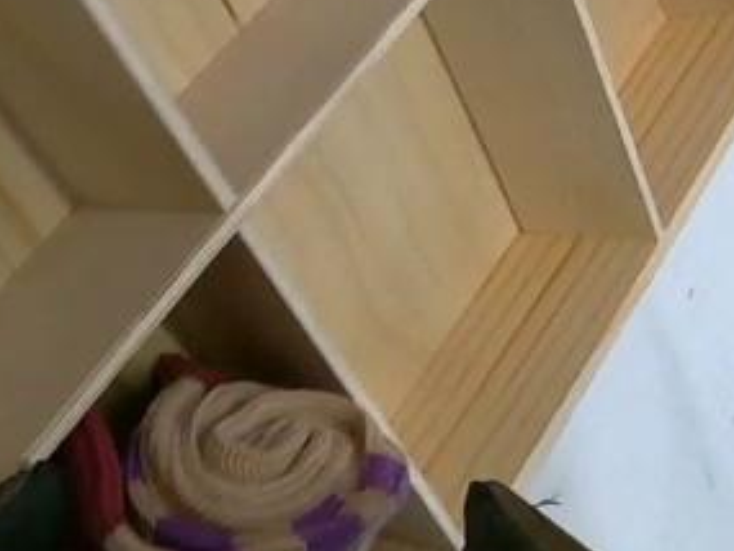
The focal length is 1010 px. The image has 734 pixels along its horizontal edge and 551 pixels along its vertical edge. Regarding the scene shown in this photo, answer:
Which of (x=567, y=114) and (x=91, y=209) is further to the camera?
(x=567, y=114)

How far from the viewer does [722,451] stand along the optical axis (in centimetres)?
45.3

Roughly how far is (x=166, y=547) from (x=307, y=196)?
0.112 m

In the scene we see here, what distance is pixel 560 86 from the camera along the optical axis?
0.268m

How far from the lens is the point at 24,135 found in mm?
194

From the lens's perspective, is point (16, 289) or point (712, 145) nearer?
point (16, 289)

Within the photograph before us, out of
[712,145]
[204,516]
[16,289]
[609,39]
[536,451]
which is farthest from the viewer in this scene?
[609,39]

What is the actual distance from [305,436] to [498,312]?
0.124 m

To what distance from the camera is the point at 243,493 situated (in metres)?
0.171

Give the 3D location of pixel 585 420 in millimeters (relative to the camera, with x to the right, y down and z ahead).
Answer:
(78, 53, 365)

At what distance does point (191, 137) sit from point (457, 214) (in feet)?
0.451

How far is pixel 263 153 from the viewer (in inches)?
7.35

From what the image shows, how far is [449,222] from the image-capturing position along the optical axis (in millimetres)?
292

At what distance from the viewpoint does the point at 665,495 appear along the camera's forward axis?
1.370 feet

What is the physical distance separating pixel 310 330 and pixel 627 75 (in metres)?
0.202

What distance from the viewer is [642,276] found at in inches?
11.13

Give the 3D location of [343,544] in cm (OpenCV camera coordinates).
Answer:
(-0.4, 4.4, 16.2)

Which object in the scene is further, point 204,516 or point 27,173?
point 27,173

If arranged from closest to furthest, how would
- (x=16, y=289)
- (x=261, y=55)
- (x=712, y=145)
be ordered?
(x=16, y=289) < (x=261, y=55) < (x=712, y=145)

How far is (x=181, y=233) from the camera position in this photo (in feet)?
0.585

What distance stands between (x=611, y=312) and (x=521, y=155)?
52 millimetres

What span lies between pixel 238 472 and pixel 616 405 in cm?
23.8

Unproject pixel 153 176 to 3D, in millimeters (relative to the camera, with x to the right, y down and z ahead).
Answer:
(-38, -17, 180)
